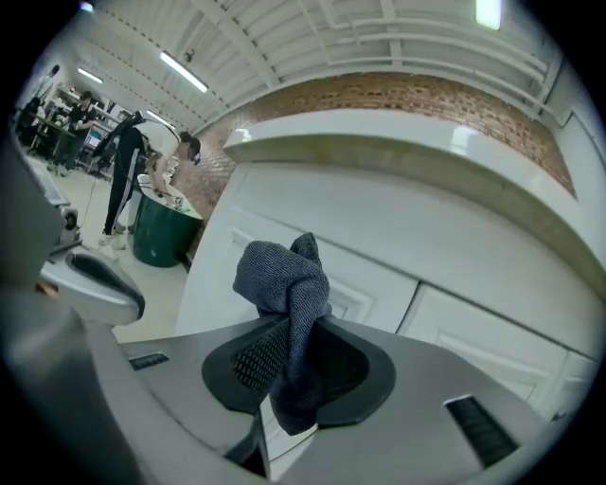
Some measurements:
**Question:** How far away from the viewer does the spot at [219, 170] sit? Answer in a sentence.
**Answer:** The spot at [219, 170] sits 139.8 cm from the camera.

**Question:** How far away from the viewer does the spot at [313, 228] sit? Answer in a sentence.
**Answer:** The spot at [313, 228] sits 16.3 cm from the camera.

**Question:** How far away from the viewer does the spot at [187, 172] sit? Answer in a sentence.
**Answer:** The spot at [187, 172] sits 202.8 cm from the camera.

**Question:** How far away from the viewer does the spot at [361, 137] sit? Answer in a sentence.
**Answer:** The spot at [361, 137] sits 11.7 cm from the camera.

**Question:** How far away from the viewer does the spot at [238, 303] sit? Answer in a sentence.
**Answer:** The spot at [238, 303] sits 18.7 cm from the camera.

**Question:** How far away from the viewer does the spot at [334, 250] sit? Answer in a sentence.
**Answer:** The spot at [334, 250] sits 14.8 cm from the camera.

